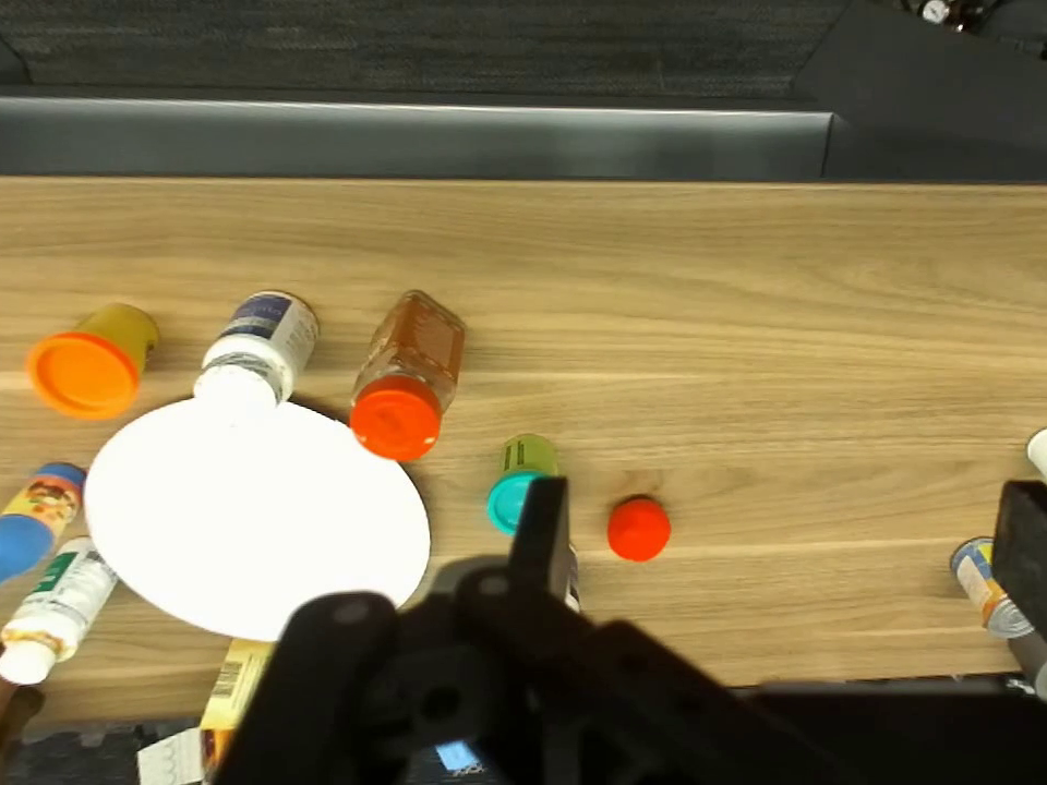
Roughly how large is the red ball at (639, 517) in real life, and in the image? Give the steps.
True span ≈ 4.7 cm
Edge pixels: (639, 494), (639, 562)
Apparent span = 562 − 494 = 68 px
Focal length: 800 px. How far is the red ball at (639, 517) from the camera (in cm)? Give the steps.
Depth = focal length × true span ÷ apparent span = 800 × 4.7 ÷ 68 = 55.3 cm
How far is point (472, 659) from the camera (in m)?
0.11
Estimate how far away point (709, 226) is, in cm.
47.4
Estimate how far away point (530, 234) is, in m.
0.47
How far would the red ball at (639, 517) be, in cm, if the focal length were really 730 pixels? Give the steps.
Depth = focal length × true span ÷ apparent span = 730 × 4.7 ÷ 68 = 50.5 cm
